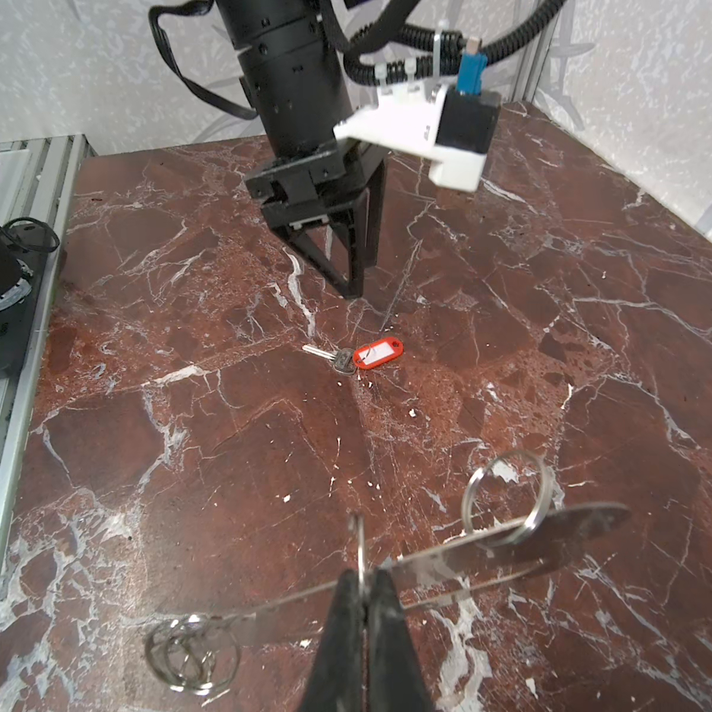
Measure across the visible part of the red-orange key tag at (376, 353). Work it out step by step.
True size: about 4.6 cm
Endpoints: (355, 362), (402, 343)
Size in pixels = sqrt((402 - 355)^2 + (362 - 343)^2) = 51 px
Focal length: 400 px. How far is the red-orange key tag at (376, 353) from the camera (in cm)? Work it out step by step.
Distance from the camera = focal length * true size / size in pixels = 400 * 4.6 / 51 = 36.1 cm
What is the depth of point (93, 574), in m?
0.251
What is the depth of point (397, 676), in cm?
6.3
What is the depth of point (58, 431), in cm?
30.8
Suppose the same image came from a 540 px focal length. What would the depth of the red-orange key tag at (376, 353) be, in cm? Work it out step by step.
Distance from the camera = focal length * true size / size in pixels = 540 * 4.6 / 51 = 48.7 cm
